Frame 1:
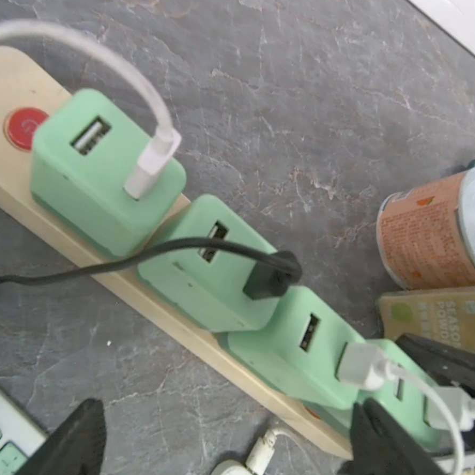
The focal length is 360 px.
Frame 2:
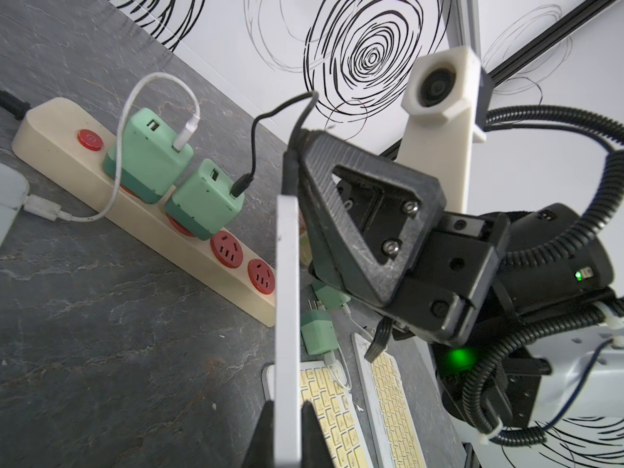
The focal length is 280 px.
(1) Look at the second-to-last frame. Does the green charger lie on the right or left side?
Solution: left
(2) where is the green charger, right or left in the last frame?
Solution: left
